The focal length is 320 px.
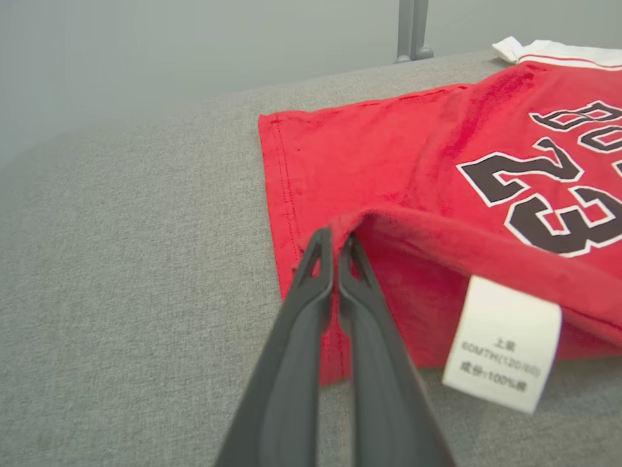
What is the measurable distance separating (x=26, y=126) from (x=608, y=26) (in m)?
1.258

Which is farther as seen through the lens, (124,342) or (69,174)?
(69,174)

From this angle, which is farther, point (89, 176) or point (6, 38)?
point (6, 38)

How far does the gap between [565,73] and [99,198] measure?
0.399m

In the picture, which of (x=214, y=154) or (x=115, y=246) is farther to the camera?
(x=214, y=154)

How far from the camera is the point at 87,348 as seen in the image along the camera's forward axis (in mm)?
173

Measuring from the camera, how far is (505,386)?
3.17 inches

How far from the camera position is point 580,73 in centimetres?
25.0

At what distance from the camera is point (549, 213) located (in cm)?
17.3

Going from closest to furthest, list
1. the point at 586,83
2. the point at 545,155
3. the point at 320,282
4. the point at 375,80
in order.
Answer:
the point at 320,282 < the point at 545,155 < the point at 586,83 < the point at 375,80

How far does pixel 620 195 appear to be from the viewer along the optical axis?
0.175 m

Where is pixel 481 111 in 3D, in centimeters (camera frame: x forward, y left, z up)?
(23.3, -13.1, 9.4)

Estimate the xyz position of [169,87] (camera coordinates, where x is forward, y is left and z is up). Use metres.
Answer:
(0.596, 0.268, 0.278)

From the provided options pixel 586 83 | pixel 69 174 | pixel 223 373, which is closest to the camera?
pixel 223 373

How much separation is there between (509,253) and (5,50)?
2.523 feet

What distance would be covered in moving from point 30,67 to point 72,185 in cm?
45.7

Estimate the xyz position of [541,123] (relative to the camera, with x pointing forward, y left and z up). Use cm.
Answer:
(22.1, -17.1, 8.2)

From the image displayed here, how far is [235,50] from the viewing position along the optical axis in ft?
1.856

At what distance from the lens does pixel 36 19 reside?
0.483 meters

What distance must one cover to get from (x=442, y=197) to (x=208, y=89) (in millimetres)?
565

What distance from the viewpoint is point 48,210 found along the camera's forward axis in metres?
0.254

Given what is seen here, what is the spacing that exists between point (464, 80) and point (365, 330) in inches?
12.26

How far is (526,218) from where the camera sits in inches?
6.83
